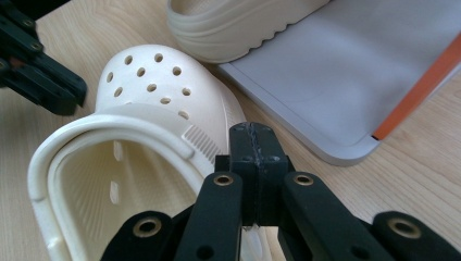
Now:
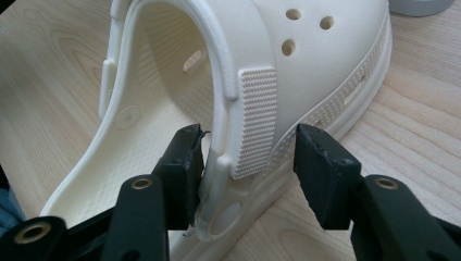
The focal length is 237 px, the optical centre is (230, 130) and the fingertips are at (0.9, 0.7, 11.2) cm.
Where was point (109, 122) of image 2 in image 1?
[18, 206]
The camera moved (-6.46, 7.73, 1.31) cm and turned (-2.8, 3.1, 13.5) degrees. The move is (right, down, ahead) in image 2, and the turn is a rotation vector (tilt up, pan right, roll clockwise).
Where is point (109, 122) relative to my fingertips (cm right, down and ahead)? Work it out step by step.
Same point in image 1: (18, 206)
Lens distortion: small
Without the rotation = (18, 206) rotated by (2.8, -3.1, -13.5) degrees = (22, 247)
Disparity in y = 247 - 122 = 125 px
Pixels from centre = 247 - 130 = 117 px
Depth = (focal length * move down - pixels from centre * move ahead) / disparity = (237 * 7.73 - 117 * 1.31) / 125 = (1832.01 - 153.27) / 125 = 1678.74 / 125 = 13.4 cm
Right of the camera = (x - centre x) * depth / focal length = (109 - 230) * 13.4 / 237 = -6.8 cm
Down from the camera = (y - centre y) * depth / focal length = (122 - 130) * 13.4 / 237 = -0.5 cm
Offset = (right, down, depth) - fingertips = (-6.8, -0.5, 13.4) - (0.9, 0.7, 11.2) = (-7.7, -1.2, 2.2) cm
If I closed now, would that point be between the fingertips? no
